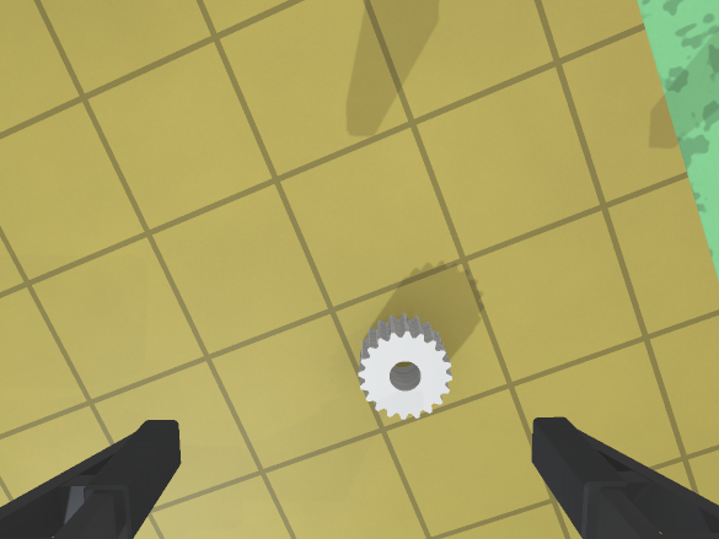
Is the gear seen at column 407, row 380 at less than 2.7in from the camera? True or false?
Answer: false
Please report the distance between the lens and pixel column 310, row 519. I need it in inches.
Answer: about 6.8in
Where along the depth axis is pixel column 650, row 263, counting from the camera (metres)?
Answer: about 0.151m
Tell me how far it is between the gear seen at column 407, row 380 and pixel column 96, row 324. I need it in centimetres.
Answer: about 10.0cm
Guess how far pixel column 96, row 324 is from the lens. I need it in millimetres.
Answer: about 161mm
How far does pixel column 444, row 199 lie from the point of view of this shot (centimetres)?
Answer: about 14.9cm
